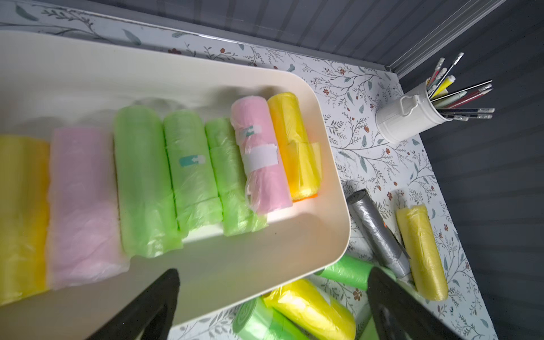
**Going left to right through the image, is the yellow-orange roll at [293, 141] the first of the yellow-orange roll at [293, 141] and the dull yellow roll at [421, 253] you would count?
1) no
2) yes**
2

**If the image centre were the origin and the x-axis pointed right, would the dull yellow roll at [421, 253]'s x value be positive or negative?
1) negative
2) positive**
2

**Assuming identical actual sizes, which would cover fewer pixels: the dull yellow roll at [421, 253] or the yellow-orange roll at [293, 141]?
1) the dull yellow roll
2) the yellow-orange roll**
1

